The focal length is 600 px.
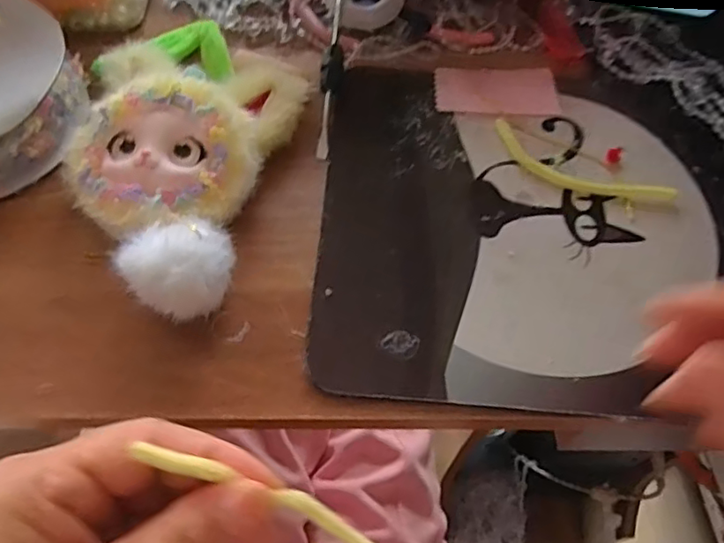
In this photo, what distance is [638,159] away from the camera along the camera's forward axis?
33.1 centimetres

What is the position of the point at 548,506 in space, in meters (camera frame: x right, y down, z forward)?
(0.256, 0.322, 0.838)

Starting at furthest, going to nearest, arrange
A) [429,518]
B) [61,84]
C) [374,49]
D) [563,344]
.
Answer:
[429,518] → [374,49] → [61,84] → [563,344]

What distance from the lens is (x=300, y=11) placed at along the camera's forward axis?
38.8cm

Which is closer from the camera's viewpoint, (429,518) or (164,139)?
(164,139)

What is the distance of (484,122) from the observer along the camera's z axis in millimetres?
348

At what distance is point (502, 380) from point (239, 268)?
132 millimetres

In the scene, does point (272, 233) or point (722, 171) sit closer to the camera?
point (272, 233)

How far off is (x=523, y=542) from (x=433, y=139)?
69.3cm

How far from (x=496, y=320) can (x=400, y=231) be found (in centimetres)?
6.5

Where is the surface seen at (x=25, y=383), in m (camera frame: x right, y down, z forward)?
(-0.147, 0.049, 0.256)

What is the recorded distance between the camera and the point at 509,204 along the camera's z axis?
1.039ft

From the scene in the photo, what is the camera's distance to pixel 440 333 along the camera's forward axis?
0.28 meters

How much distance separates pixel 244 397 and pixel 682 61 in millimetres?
333

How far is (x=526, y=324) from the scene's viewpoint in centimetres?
28.1

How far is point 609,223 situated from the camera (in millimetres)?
311

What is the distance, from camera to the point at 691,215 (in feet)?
1.02

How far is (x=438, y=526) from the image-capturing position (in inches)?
17.56

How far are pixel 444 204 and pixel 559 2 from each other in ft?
0.64

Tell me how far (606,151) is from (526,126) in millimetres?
45

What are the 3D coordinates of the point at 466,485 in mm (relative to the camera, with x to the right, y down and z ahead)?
(138, 286, 811)

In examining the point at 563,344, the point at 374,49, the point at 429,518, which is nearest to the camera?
the point at 563,344

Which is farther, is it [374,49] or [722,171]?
[374,49]
